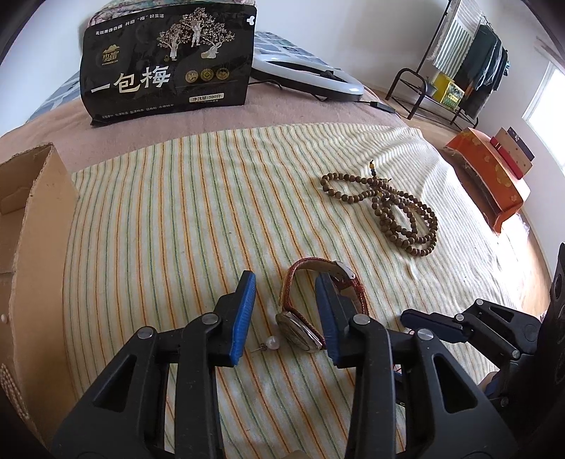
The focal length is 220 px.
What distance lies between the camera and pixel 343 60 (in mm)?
1363

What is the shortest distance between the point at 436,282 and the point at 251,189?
0.20 m

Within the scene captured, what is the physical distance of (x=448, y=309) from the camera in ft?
0.51

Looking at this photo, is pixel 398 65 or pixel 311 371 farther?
pixel 398 65

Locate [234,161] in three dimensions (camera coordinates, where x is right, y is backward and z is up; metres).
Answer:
(-0.045, -0.193, 0.057)

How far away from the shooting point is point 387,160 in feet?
0.85

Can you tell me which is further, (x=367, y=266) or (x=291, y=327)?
(x=367, y=266)

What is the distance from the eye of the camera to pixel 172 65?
0.19 meters

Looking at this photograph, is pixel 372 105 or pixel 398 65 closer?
pixel 372 105

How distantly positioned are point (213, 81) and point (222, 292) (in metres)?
0.25

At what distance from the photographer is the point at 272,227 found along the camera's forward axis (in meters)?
0.16

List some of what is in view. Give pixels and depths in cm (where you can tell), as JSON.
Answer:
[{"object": "small pearl earring", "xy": [272, 341], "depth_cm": 11.7}, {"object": "striped towel", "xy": [159, 212], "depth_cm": 14.9}, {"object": "open cardboard box", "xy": [32, 198]}, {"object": "watch", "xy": [311, 311], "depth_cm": 13.4}]

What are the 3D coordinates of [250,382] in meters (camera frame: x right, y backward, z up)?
(-0.019, -0.101, -0.093)

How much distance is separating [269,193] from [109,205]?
0.14 meters

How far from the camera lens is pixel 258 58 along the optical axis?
1.091 ft

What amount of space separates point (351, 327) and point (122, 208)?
0.18m

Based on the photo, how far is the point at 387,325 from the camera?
0.14 metres

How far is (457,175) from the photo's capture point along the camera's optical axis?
1.09 meters
